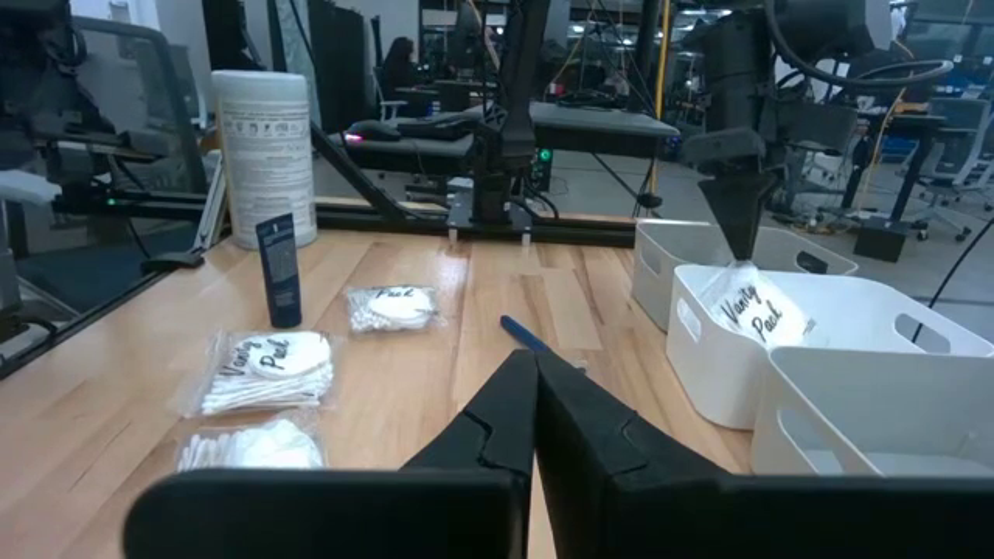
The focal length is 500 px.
- The gripper must shift which way to line up with the white packet seen at <743, 300>, left or right?
= right
- What advance is still needed to bring the fingertips level with the small dark tube seen at <277, 243>? [millimetres] No need to be exact. Number only.
= 326
- Moving forward 170mm along where it's aimed, does the hand stay short of the white packet seen at <743, 300>? (yes/no)
= Yes
- Whether the small dark tube seen at <277, 243> is to the gripper's right. (yes/no)
= No
